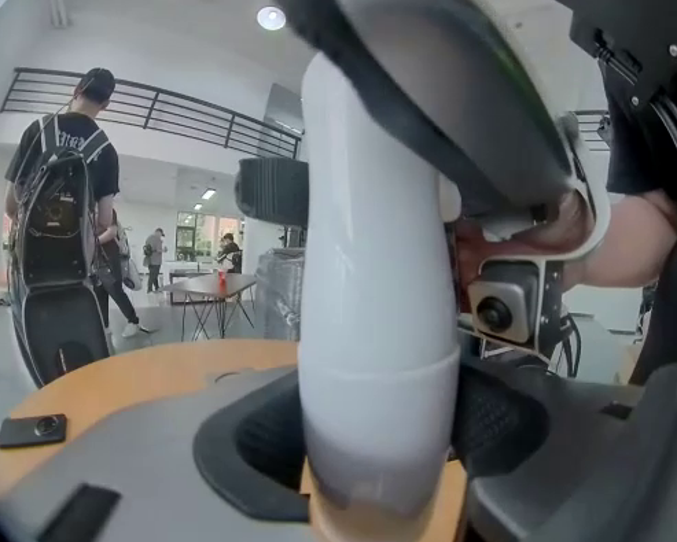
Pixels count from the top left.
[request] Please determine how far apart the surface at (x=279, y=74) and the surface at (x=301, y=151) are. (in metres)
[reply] 2.64 metres
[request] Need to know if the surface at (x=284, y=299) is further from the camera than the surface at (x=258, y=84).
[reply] no
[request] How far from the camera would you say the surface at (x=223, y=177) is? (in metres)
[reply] 4.62 metres
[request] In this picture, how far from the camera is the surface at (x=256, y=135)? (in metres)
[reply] 4.86 metres
